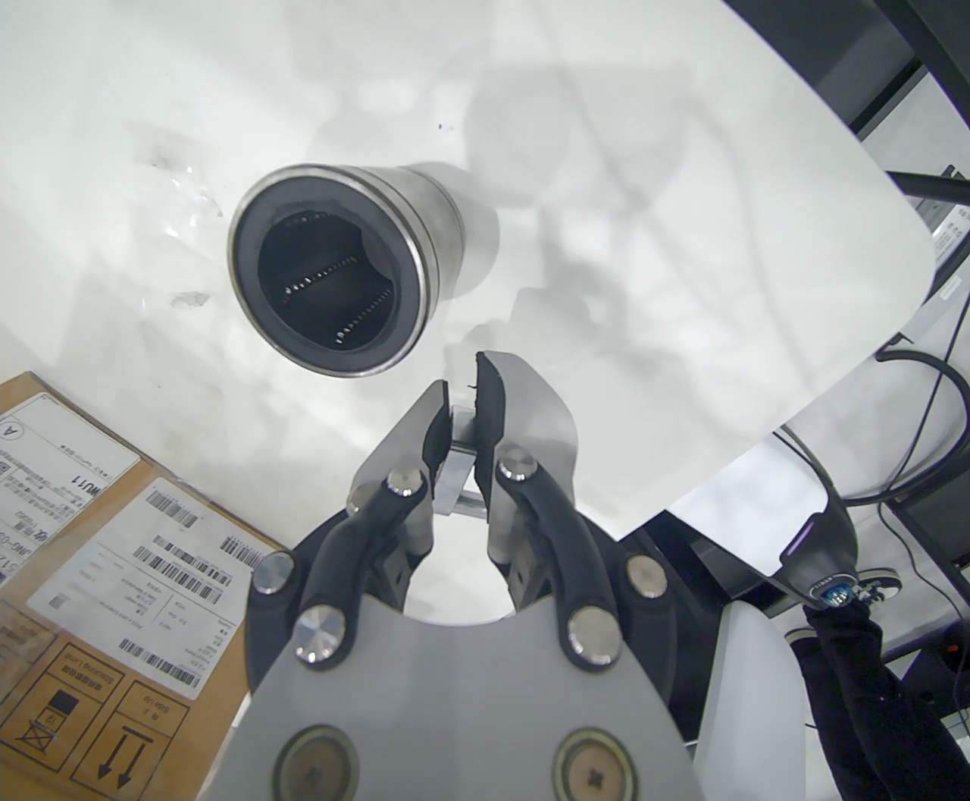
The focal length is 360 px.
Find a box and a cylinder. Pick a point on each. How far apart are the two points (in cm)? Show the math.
Box: pixel (126, 576), depth: about 19.4 cm
Cylinder: pixel (342, 259), depth: about 13.2 cm
Gap in the image plane: about 21.7 cm
Depth gap = 19.4 - 13.2 = 6.2 cm
Distance = sqrt(gap in the image plane^2 + depth gap^2) = sqrt(21.7^2 + 6.2^2) = 22.6 cm
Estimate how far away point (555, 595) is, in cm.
6.4
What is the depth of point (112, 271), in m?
0.171
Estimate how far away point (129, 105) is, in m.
0.132
